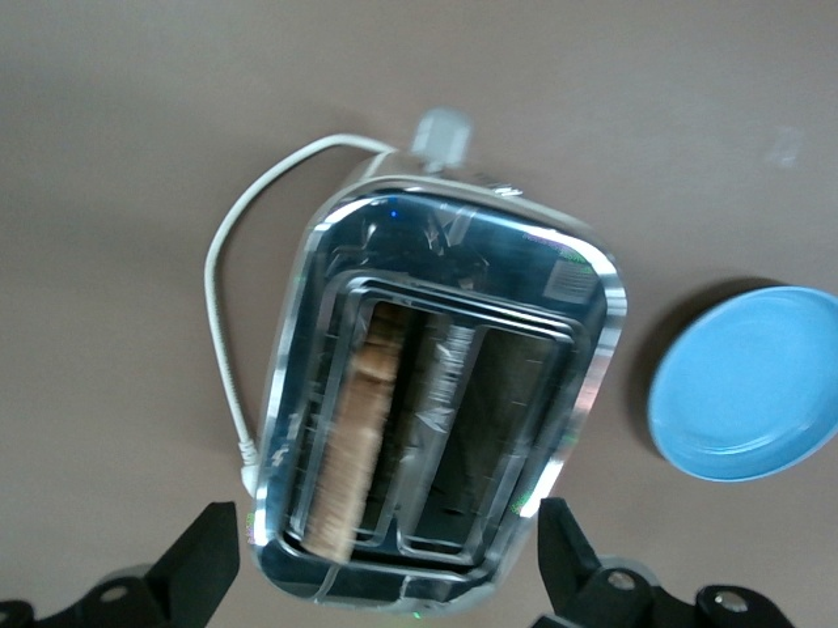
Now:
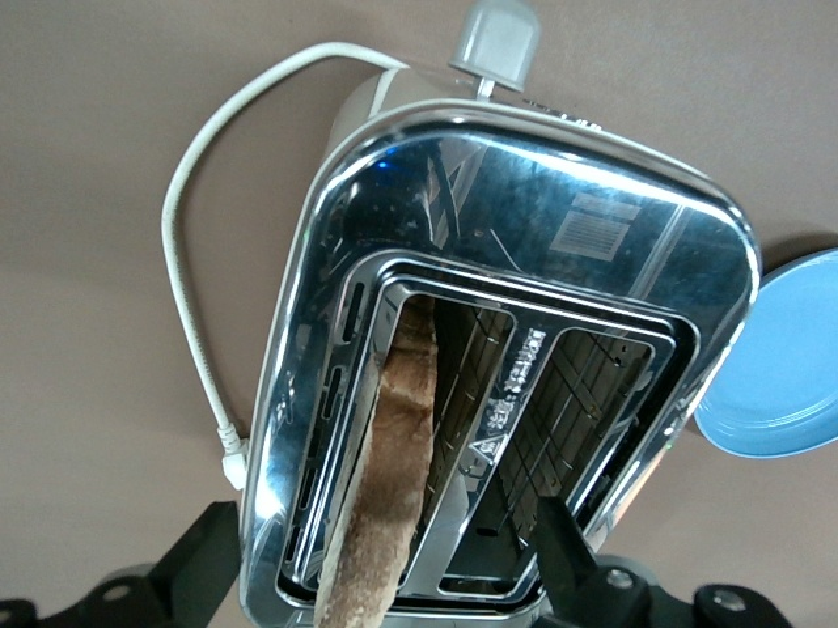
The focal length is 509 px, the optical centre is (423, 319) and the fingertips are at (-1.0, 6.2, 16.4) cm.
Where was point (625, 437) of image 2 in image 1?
[543, 418]
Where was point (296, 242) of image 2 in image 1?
[295, 267]
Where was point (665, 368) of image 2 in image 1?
[566, 360]
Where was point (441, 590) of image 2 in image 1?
[410, 549]
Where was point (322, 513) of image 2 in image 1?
[316, 473]
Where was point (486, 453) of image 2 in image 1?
[437, 424]
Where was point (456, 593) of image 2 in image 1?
[421, 551]
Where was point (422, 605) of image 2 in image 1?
[394, 562]
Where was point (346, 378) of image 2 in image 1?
[333, 365]
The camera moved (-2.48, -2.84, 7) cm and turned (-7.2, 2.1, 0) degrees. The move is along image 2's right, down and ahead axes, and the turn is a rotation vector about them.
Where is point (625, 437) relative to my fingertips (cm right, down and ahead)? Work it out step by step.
Match in image 1: (543, 418)
Lens distortion: small
With the camera's turn undone = (543, 418) rotated by (7.2, -2.1, 0) degrees = (522, 352)
Shift in x = 522 − 625 = -103 px
Pixels from centre = 522 − 423 = 99 px
Depth = (focal length × move right − pixels from centre × move ahead) ÷ shift = (509 × (-2.48) − 99 × 7) ÷ (-103) = (-1262.32 − 693) ÷ (-103) = -1955.32 ÷ (-103) = 19.0 cm
Right of the camera = (x − centre x) × depth ÷ focal length = (625 − 423) × 19.0 ÷ 509 = 7.5 cm
Down from the camera = (y − centre y) × depth ÷ focal length = (437 − 319) × 19.0 ÷ 509 = 4.4 cm
Offset = (right, down, depth) − fingertips = (7.5, 4.4, 19.0) − (-1.0, 6.2, 16.4) = (8.5, -1.8, 2.6) cm
Between the fingers? no
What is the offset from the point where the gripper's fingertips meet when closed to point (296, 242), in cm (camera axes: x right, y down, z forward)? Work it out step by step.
Match in image 1: (295, 267)
Lens distortion: small
With the camera's turn undone = (295, 267) rotated by (7.2, -2.1, 0) degrees = (272, 200)
Shift in y = 200 − 242 = -42 px
Pixels from centre = 200 − 319 = -119 px
Depth = (focal length × move down − pixels from centre × move ahead) ÷ shift = (509 × (-2.84) − (-119) × 7) ÷ (-42) = (-1445.56 − (-833)) ÷ (-42) = -612.56 ÷ (-42) = 14.6 cm
Right of the camera = (x − centre x) × depth ÷ focal length = (296 − 423) × 14.6 ÷ 509 = -3.6 cm
Down from the camera = (y − centre y) × depth ÷ focal length = (242 − 319) × 14.6 ÷ 509 = -2.2 cm
Offset = (right, down, depth) − fingertips = (-3.6, -2.2, 14.6) − (-1.0, 6.2, 16.4) = (-2.6, -8.4, -1.8) cm
Between the fingers? no
